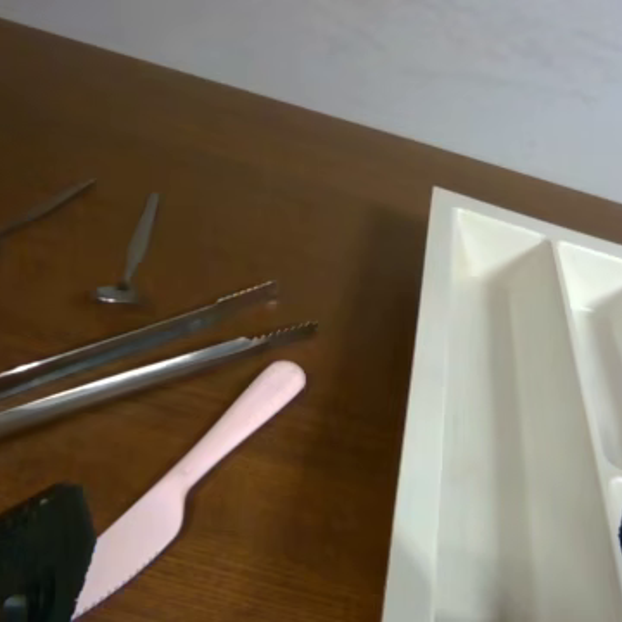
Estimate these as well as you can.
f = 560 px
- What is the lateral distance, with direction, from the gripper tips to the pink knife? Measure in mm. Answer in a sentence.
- The lateral shift required before the jaws line up with the pink knife is 88 millimetres left.
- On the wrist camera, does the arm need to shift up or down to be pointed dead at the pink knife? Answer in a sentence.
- To be aimed dead at the pink knife, I should move in my camera view down.
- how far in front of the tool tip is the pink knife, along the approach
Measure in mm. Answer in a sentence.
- Depth-wise, along the approach, the pink knife lies in front of the fingers by 90 millimetres.
